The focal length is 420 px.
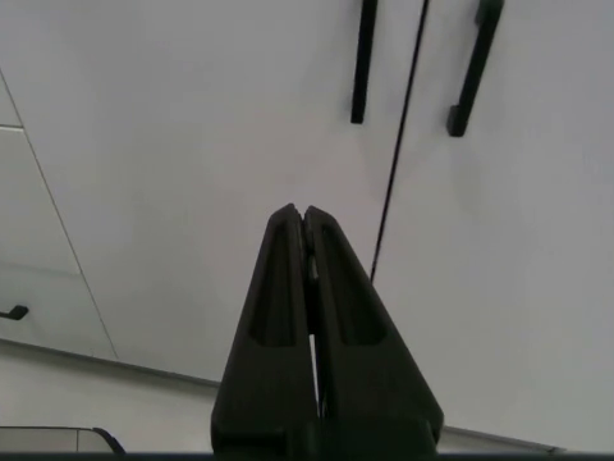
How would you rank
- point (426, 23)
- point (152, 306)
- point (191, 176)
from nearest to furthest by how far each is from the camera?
point (426, 23) < point (191, 176) < point (152, 306)

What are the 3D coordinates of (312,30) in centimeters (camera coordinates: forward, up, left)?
(32.6, 15.6, -0.4)

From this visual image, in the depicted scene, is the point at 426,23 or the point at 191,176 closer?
the point at 426,23

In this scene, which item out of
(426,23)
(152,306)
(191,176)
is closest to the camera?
(426,23)

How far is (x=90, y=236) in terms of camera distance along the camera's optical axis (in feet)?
1.662

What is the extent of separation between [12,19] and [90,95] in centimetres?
8.6

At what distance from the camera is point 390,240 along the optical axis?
440 mm

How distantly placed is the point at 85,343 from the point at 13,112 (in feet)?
1.374

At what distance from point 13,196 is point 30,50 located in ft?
0.667

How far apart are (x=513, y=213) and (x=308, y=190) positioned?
191mm

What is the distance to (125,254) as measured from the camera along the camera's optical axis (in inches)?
20.38

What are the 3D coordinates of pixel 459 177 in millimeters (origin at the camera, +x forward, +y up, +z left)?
(382, 47, -135)

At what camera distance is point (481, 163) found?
1.215 ft

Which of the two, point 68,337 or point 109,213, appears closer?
point 109,213

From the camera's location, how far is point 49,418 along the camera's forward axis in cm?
70.3

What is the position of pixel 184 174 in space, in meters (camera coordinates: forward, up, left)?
(0.428, 0.058, 0.128)

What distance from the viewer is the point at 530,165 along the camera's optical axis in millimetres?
367

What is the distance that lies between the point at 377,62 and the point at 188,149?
197mm

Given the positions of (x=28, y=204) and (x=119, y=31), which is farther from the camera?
(x=28, y=204)

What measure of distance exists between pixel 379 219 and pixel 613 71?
0.701 ft

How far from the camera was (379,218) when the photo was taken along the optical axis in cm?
43.0

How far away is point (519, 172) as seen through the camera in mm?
371

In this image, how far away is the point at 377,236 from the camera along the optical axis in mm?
444
